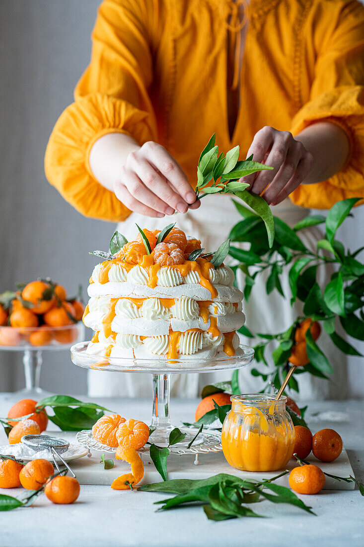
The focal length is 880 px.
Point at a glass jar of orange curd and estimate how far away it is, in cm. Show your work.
Location: (258, 433)
Endpoints: (256, 394), (259, 470)
Apparent span = sqrt((259 - 256)^2 + (470 - 394)^2) = 76 px
Real span: about 10.5 cm
Depth = focal length * real span / apparent span = 880 * 10.5 / 76 = 121.6 cm
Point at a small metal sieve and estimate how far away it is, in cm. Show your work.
Location: (48, 446)
Endpoints: (25, 435), (75, 475)
Apparent span = sqrt((75 - 25)^2 + (475 - 435)^2) = 64 px
Real span: about 9.2 cm
Depth = focal length * real span / apparent span = 880 * 9.2 / 64 = 126.5 cm
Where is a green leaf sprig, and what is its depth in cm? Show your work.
Location: (224, 495)
Endpoints: (137, 488), (310, 508)
Apparent span = sqrt((310 - 137)^2 + (508 - 488)^2) = 174 px
Real span: about 22.3 cm
Depth = focal length * real span / apparent span = 880 * 22.3 / 174 = 112.8 cm
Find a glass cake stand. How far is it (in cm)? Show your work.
Location: (162, 393)
Endpoints: (72, 360), (249, 363)
Apparent span = sqrt((249 - 72)^2 + (363 - 360)^2) = 177 px
Real span: about 26.2 cm
Depth = focal length * real span / apparent span = 880 * 26.2 / 177 = 130.3 cm
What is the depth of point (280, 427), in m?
1.195
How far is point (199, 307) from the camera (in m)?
1.283
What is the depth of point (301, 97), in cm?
193.9
